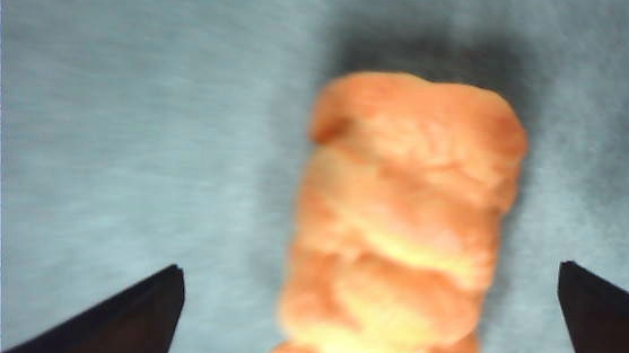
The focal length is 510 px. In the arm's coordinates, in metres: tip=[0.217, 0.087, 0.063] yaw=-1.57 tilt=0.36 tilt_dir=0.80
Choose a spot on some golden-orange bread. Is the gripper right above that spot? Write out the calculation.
Golden-orange bread: at (408, 192)
Where the gripper would land: (374, 279)
Error right in the image ~ 0.007 m
Error up in the image ~ 0.022 m
Image right, in the arm's axes = (cos(yaw), sin(yaw)) = (cos(-1.57), sin(-1.57)) = (0.001, -1.000)
Image up, in the arm's axes = (-sin(yaw), cos(yaw)) = (1.000, 0.001)
Move = error right * image right + error up * image up = 0.007 * (0.001, -1.000) + 0.022 * (1.000, 0.001) = (0.022, -0.007) m
New position = tip + move = (0.217, 0.087) + (0.022, -0.007) = (0.239, 0.080) m
Length of the move = sqrt(0.022**2 + (-0.007)**2) = 0.023 m
Lined up (within 0.02 m)? 0.023 >= 0.02, so no
